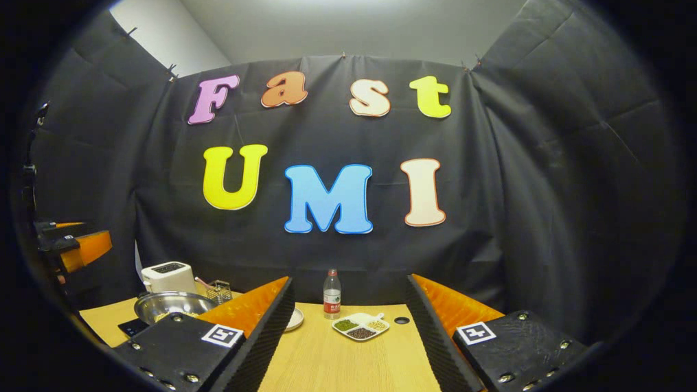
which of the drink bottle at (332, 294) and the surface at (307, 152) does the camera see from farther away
the surface at (307, 152)

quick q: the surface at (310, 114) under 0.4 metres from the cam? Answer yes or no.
no

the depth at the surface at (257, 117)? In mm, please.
~887 millimetres

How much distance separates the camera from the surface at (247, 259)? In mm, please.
~813 millimetres

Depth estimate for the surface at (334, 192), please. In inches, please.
~33.0 inches

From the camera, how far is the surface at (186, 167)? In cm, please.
~85.4 centimetres

